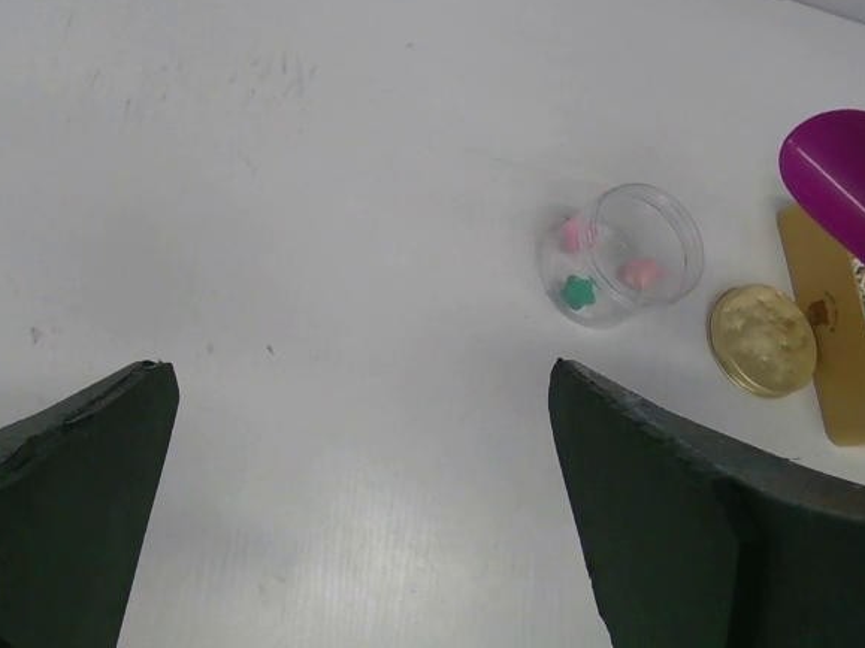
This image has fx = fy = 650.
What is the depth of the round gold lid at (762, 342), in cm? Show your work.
Physical span ≈ 8.4 cm
Edge pixels: (762, 284), (762, 396)
Span in pixels = 396 - 284 = 112 px
Distance = focal length · physical span / span in pixels = 650 · 8.4 / 112 = 48.8 cm
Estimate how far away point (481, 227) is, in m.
0.45
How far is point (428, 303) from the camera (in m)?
0.43
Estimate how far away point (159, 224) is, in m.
0.41
